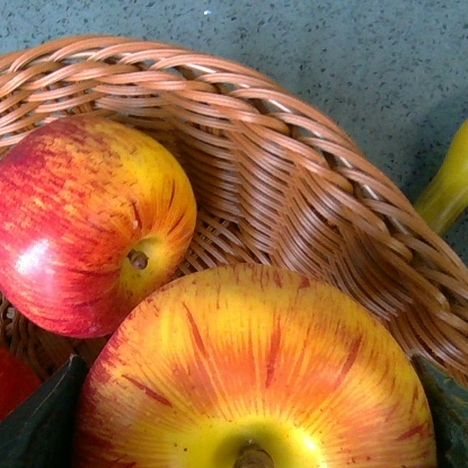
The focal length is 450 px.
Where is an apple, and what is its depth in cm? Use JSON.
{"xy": [252, 408], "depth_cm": 7.3}
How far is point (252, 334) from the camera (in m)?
0.074
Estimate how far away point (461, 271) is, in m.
0.124
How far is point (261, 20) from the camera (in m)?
0.228
